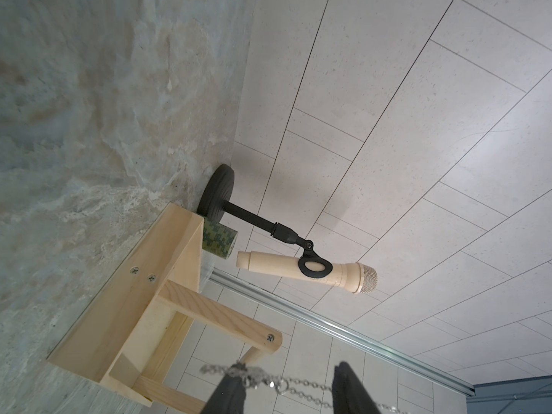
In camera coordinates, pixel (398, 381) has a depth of 78.0 centimetres.
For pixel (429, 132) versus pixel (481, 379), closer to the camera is pixel (429, 132).
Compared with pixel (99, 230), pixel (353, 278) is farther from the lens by 21.9 centimetres.
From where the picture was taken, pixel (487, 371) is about 69.5 centimetres away.
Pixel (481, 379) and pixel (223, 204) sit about 95.5 centimetres from each other.
